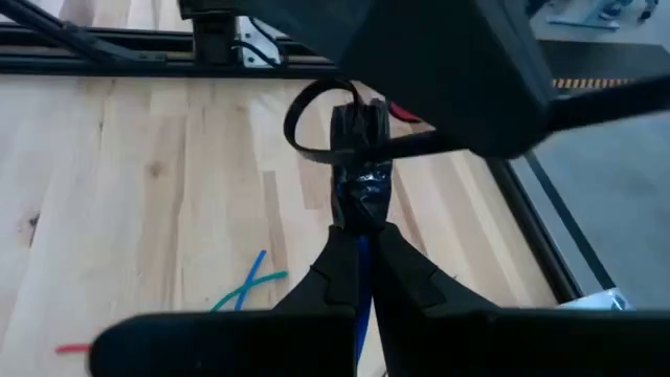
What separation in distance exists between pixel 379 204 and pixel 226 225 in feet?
0.96

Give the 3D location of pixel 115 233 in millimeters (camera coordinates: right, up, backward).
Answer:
(-217, -47, -335)

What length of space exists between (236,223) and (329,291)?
1.047 ft

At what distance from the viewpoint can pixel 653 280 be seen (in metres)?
1.50

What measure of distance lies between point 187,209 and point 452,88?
1.153ft

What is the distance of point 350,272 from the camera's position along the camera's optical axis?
7.4 cm

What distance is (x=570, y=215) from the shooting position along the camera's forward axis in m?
1.61

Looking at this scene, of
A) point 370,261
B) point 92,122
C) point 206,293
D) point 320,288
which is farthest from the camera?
point 92,122

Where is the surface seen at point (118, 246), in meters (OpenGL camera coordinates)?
(-0.210, -0.059, -0.328)

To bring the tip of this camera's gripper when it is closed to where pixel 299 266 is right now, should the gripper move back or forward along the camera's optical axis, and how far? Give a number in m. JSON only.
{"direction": "forward", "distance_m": 0.245}

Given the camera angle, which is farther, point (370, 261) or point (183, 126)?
point (183, 126)

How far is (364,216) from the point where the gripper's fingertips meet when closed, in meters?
0.01

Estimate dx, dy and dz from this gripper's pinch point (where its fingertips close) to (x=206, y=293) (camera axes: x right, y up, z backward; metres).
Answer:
(-0.131, -0.084, -0.212)

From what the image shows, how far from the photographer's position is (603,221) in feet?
5.36

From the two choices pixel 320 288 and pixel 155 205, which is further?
pixel 155 205

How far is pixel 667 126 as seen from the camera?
2.19 meters

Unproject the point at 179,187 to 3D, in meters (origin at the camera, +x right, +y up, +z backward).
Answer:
(-0.171, -0.002, -0.375)

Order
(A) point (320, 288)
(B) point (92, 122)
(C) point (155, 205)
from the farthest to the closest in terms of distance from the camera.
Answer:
(B) point (92, 122)
(C) point (155, 205)
(A) point (320, 288)

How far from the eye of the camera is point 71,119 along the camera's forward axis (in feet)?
1.29

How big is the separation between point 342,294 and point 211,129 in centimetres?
40.6

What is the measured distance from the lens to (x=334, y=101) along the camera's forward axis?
1.641ft

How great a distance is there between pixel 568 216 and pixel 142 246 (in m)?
1.83

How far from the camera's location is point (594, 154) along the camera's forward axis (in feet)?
6.22

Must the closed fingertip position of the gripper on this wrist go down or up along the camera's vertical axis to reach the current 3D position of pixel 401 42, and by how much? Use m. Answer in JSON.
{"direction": "up", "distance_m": 0.047}

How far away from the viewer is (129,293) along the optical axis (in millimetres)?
308

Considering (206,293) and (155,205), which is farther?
(155,205)

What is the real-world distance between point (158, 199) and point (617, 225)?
2025mm
